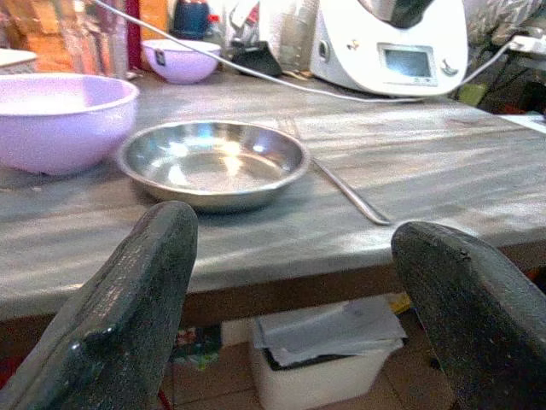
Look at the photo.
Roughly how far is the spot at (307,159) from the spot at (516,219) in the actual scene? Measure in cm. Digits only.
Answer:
19
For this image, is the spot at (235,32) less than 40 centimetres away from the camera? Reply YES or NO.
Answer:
NO.
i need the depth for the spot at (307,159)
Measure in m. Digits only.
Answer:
0.30
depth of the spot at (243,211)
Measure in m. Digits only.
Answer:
0.27
